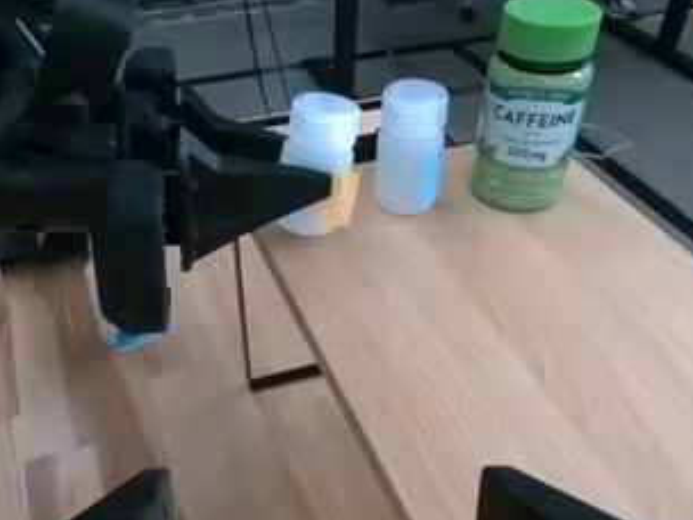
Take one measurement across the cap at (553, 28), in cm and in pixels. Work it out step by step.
Actual size ≈ 4.3 cm
Opposite edges: (500, 28), (598, 28)
Size in the image = 598 − 500 = 98 px
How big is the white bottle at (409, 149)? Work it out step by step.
Actual size ≈ 6.4 cm
Opposite edges: (404, 214), (416, 80)
Size in the image = √((416 − 404)² + (214 − 80)²) = 135 px
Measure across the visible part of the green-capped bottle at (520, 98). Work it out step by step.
Actual size ≈ 4.6 cm
Opposite edges: (486, 93), (583, 109)
Size in the image = √((583 − 486)² + (109 − 93)²) = 98 px
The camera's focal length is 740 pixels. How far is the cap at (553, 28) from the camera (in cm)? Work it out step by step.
Distance from the camera = focal length × actual size / size in the image = 740 × 4.3 / 98 = 32.5 cm
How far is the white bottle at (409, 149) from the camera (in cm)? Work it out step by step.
Distance from the camera = focal length × actual size / size in the image = 740 × 6.4 / 135 = 35.1 cm
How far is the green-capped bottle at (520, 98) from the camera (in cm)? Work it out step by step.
Distance from the camera = focal length × actual size / size in the image = 740 × 4.6 / 98 = 34.7 cm
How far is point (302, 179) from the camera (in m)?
0.343
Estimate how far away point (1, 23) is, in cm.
25.8
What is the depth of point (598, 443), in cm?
27.2
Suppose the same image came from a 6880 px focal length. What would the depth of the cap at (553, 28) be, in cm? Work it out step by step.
Distance from the camera = focal length × actual size / size in the image = 6880 × 4.3 / 98 = 301.9 cm
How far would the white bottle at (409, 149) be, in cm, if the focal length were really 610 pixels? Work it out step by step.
Distance from the camera = focal length × actual size / size in the image = 610 × 6.4 / 135 = 28.9 cm
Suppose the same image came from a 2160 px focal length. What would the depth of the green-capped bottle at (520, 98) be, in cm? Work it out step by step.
Distance from the camera = focal length × actual size / size in the image = 2160 × 4.6 / 98 = 101.4 cm
